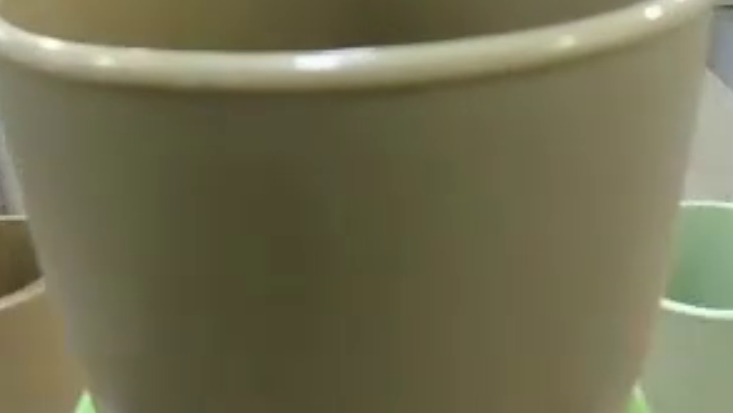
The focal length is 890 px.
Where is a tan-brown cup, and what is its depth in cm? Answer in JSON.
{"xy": [346, 156], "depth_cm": 5.9}
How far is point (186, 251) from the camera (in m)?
0.064
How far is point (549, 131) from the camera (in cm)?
6.1
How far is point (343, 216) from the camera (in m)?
0.061
